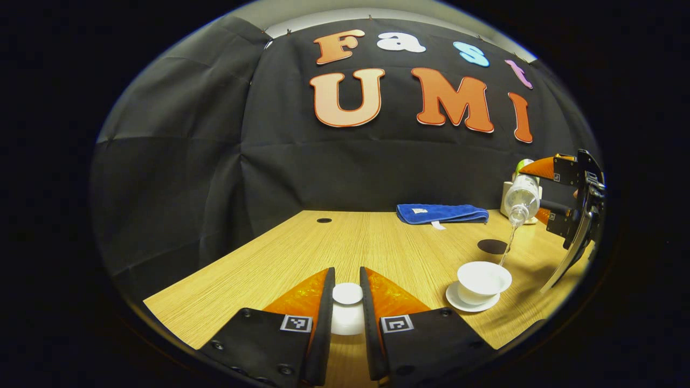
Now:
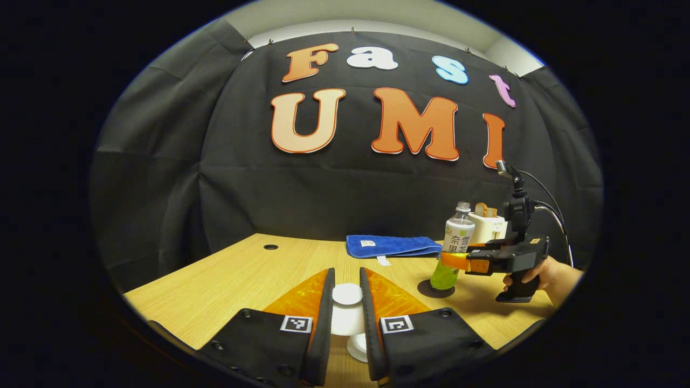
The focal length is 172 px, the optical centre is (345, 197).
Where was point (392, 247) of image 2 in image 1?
[443, 213]
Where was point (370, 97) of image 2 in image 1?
[408, 76]
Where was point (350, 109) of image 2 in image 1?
[391, 86]
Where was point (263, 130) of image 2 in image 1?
[304, 108]
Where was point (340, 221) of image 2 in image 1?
[392, 190]
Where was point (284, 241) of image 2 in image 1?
[335, 214]
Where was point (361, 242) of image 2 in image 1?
[413, 210]
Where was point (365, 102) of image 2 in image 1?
[404, 80]
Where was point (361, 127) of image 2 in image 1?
[404, 102]
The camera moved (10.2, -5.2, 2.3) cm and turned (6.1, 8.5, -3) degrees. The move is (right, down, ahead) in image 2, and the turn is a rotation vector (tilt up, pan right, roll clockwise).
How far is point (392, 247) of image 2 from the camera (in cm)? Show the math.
Same point in image 1: (443, 213)
Lens distortion: too large to triangulate
Depth ≈ 56.2 cm
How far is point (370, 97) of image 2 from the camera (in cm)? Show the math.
Same point in image 1: (408, 76)
Lens distortion: too large to triangulate
Depth ≈ 56.1 cm
